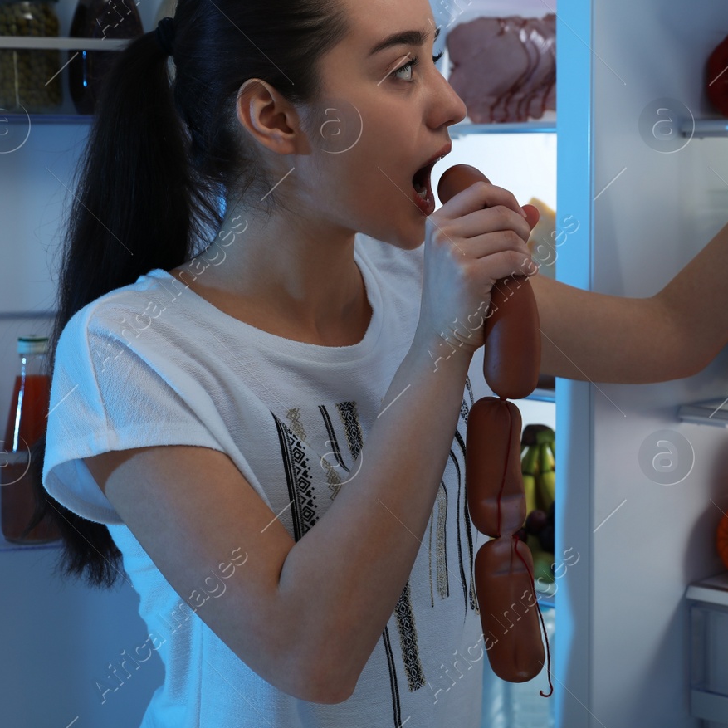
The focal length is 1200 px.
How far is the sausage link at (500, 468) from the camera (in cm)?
101.6
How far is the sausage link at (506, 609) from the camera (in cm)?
104.7
